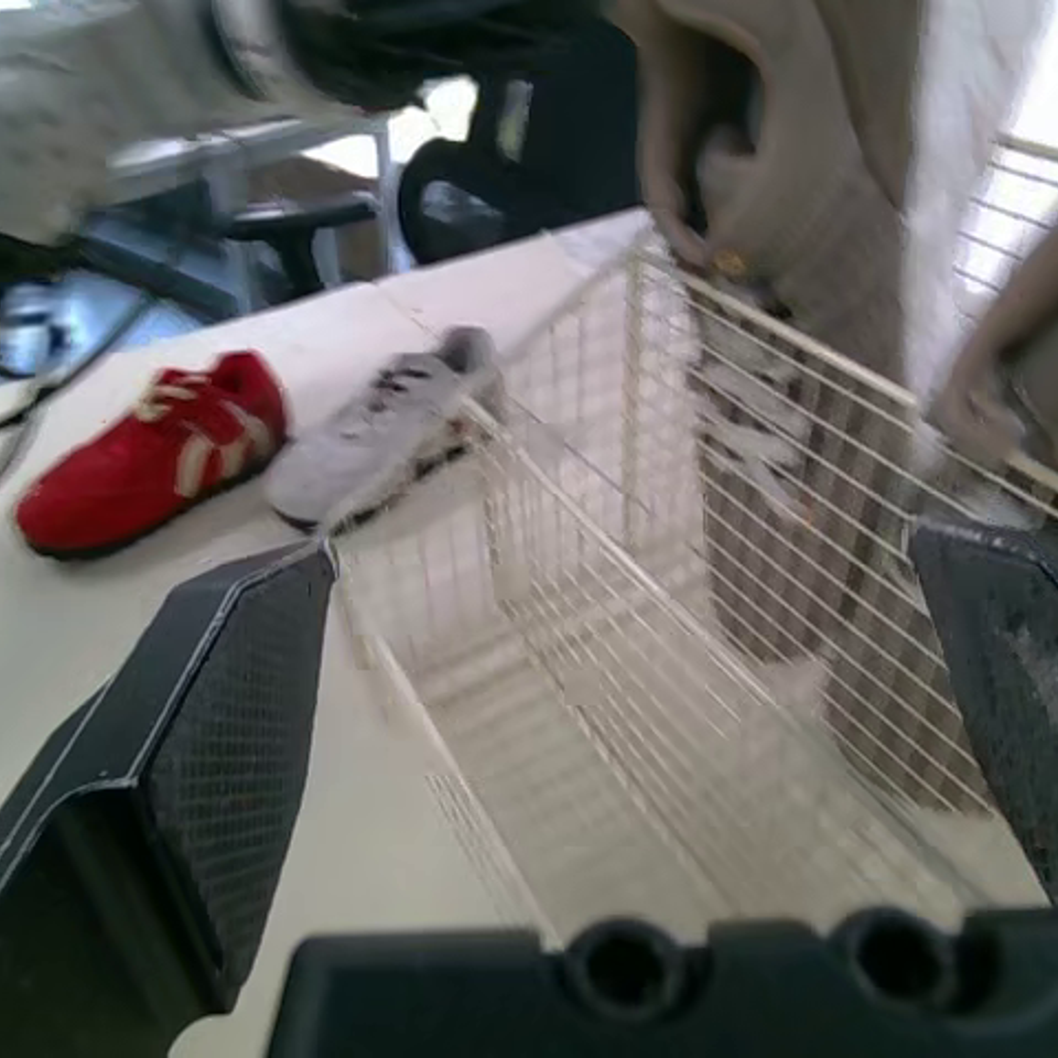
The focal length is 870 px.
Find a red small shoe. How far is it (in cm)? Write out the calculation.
Location: (146, 455)
Opposite edges: (20, 528), (275, 384)
Apparent size = √((275 − 20)² + (528 − 384)²) = 293 px
Actual size ≈ 15.9 cm
Depth = focal length × actual size ÷ apparent size = 870 × 15.9 ÷ 293 = 47.2 cm
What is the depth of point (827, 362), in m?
0.264
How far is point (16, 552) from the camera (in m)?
0.483
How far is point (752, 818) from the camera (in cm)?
33.8
